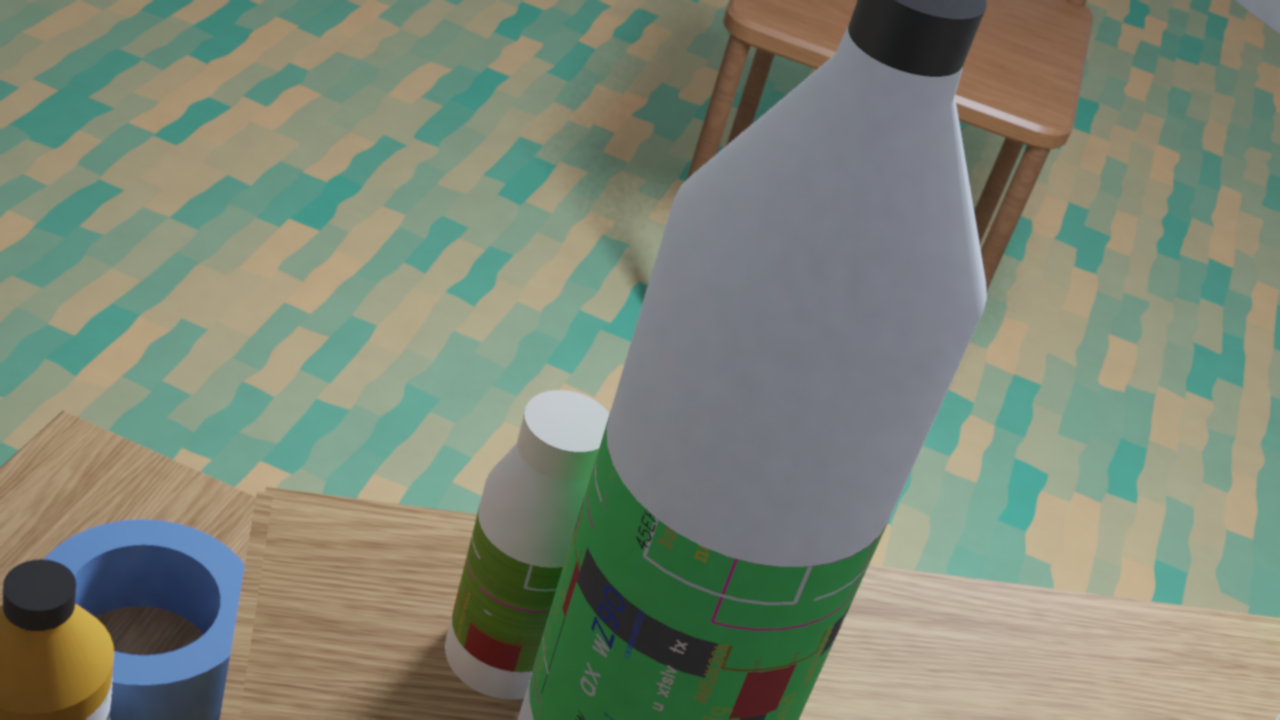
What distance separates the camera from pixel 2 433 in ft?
6.247

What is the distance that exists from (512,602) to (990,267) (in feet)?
5.438

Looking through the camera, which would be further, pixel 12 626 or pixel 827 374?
pixel 12 626

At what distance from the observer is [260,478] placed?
194.4cm

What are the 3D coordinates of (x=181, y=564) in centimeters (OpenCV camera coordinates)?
(-24.4, 10.9, 92.5)

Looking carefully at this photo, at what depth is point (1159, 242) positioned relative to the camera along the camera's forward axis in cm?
284.9

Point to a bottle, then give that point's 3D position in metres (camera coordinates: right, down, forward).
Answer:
(522, 543), at (-0.039, 0.061, 0.576)

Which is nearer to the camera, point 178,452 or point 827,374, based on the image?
point 827,374

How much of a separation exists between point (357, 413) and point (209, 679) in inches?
47.48

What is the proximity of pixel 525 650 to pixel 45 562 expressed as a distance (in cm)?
26.7

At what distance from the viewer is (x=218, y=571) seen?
0.915 m

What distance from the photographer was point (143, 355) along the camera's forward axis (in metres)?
2.056

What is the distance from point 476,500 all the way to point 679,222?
1.569 meters

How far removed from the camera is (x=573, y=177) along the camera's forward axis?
258.0cm

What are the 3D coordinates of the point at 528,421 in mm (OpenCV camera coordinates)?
(-36, 20, 565)

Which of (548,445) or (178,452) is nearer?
(548,445)

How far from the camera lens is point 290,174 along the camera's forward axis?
2414 mm

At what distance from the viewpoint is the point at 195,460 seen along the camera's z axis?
194.2cm
